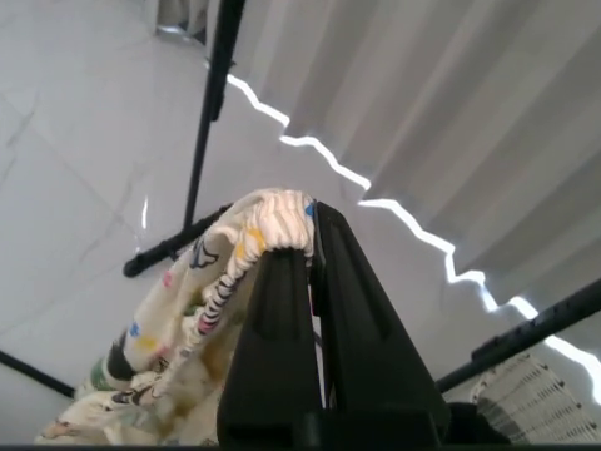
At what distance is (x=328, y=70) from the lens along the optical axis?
1.432 metres

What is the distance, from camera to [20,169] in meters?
1.114

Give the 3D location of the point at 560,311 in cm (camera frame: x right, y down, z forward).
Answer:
(35.6, 11.8, 57.8)

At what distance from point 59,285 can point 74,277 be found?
0.127 ft

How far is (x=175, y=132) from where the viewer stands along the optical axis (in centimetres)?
142.2

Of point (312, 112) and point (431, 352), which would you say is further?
point (312, 112)

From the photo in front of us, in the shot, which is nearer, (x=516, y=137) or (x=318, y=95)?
(x=516, y=137)

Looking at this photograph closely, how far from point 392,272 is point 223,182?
64.1cm

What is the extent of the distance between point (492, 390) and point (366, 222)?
740mm

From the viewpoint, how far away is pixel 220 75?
0.791 m

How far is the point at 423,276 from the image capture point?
1.403 meters

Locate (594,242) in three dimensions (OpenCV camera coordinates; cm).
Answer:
(79.9, 4.6, 115.5)

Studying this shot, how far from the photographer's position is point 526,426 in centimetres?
80.4

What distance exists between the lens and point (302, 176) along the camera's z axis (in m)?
1.508

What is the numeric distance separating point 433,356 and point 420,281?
25.9 centimetres

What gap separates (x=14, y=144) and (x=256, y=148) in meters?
0.785

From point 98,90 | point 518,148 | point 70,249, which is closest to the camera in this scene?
point 70,249

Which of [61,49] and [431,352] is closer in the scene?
[431,352]

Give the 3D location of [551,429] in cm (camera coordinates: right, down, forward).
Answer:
(45.5, 37.0, 76.2)

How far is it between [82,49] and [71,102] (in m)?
0.326

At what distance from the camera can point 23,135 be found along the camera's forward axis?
1190 mm

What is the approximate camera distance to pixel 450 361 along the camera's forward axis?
1228 mm

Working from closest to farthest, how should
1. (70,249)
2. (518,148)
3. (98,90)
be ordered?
(70,249) → (518,148) → (98,90)
